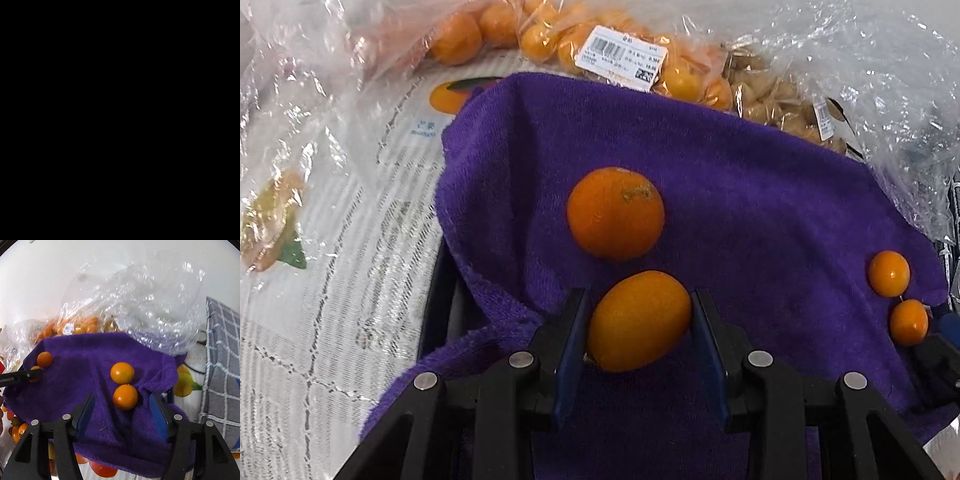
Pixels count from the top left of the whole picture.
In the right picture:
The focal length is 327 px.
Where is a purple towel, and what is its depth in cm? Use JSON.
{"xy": [750, 191], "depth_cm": 19.9}
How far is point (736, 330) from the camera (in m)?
0.093
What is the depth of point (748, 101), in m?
0.236
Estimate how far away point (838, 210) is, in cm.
21.7
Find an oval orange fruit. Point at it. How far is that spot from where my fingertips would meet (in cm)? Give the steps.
Where the fingertips would meet: pixel (638, 299), depth ≈ 13.1 cm
Oval orange fruit: pixel (638, 320), depth ≈ 10.7 cm
Forward = object depth - fingertip depth = 10.7 - 13.1 = -2.4 cm
Right of the fingertips ≈ 0.0 cm
Down from the fingertips ≈ 0.1 cm
Straight-line distance = √(forward² + right² + down²) = √((-2.4)² + 0.0² + 0.1²) = 2.4 cm
